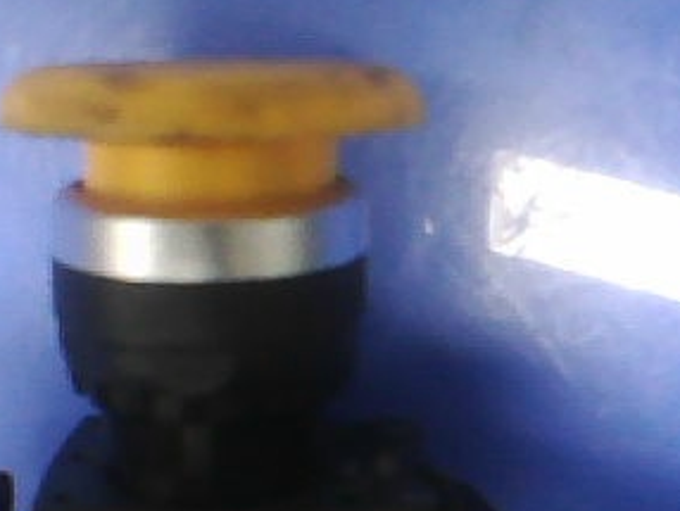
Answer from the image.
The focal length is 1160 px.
Q: Can you tell how far the spot at (424, 386) is from the camera? Tell me briefly.
A: The estimated depth of the spot at (424, 386) from the camera is 0.137 m.
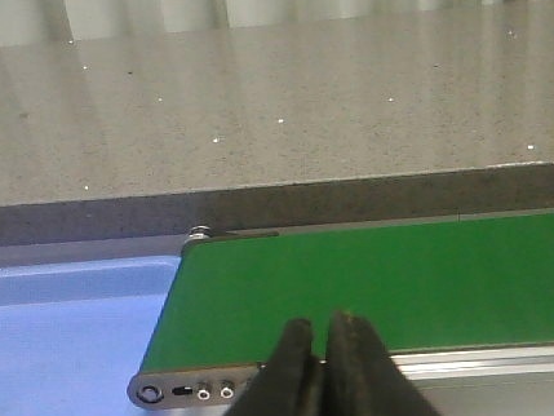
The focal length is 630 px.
Q: Can you tell how far the spot at (60, 292) is from the camera? Tell me briefly.
A: The estimated depth of the spot at (60, 292) from the camera is 0.596 m.
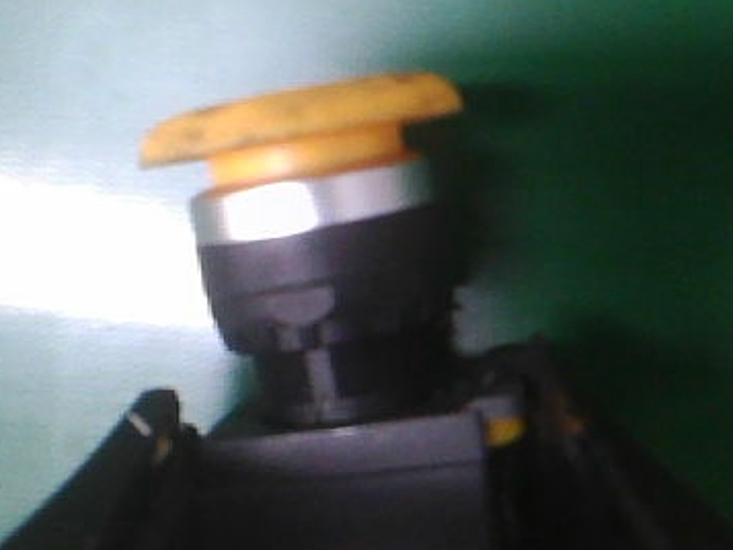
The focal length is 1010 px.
Q: Can you tell how far the spot at (148, 136) is from the camera? Tell me briefly.
A: The estimated depth of the spot at (148, 136) from the camera is 0.106 m.
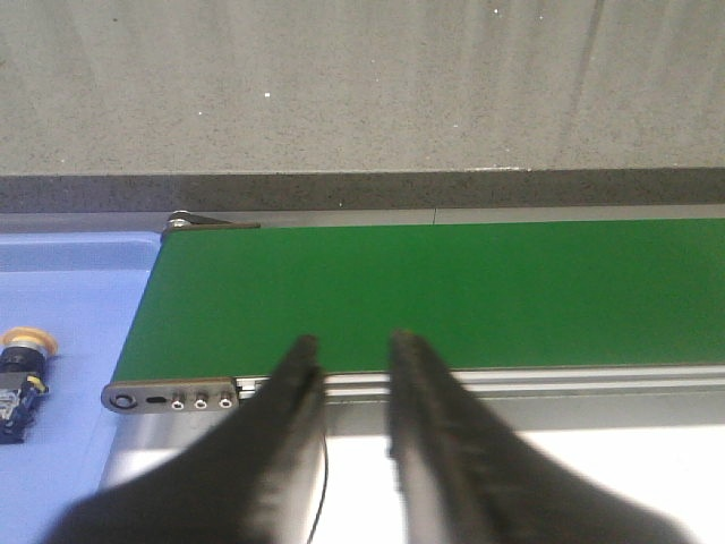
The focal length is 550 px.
Q: Can you tell how far the spot at (418, 508) is from the camera? Tell me briefly.
A: The estimated depth of the spot at (418, 508) from the camera is 0.091 m.
